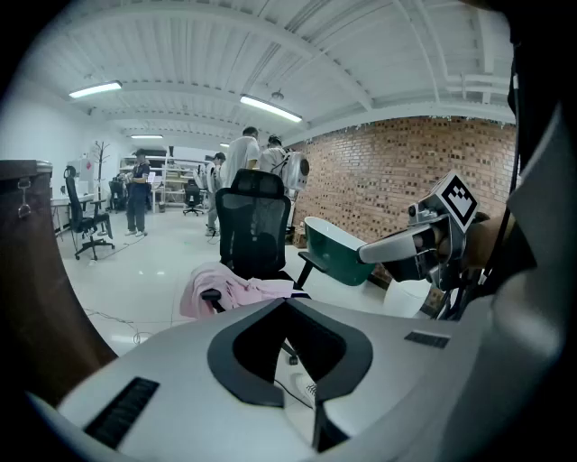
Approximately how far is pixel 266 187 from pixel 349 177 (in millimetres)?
1923

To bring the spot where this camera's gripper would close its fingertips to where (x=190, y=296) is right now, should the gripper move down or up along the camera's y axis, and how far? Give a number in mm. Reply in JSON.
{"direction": "down", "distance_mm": 238}

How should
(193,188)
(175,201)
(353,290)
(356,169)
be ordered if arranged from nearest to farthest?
(353,290), (356,169), (193,188), (175,201)

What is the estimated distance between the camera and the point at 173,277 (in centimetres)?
125.5

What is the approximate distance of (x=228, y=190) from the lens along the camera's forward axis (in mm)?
786

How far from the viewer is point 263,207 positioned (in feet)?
2.954

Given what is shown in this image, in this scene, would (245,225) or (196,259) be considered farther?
(196,259)

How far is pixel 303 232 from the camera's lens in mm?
2825

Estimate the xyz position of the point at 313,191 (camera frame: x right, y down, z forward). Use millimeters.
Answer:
(636, -792, 2922)

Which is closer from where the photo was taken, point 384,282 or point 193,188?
point 384,282

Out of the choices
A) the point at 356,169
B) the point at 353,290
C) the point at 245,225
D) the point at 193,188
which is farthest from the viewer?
the point at 193,188

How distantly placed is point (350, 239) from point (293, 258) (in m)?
0.993

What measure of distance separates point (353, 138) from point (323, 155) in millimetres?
753

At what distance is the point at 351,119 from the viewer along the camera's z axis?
2016 millimetres

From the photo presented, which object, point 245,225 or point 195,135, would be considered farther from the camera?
point 195,135

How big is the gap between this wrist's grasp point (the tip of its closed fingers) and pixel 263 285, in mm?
693

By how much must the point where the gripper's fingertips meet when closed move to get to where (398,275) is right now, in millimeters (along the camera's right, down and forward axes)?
(164, 19, 53)

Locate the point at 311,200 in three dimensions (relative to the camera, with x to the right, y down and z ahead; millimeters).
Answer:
(602, -599, 2978)

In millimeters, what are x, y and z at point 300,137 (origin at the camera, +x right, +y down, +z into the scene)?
(438, -2437, 3290)

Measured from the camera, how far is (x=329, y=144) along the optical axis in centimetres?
252.6

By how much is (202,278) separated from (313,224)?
194.9 centimetres

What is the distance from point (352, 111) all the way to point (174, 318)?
3.853m

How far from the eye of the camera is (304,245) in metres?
2.789

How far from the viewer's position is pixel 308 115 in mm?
2673

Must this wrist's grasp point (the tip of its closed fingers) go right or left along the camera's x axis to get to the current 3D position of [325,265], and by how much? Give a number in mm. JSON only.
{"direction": "right", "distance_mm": 217}

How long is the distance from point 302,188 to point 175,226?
9.856 feet

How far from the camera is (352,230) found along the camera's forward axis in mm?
2164
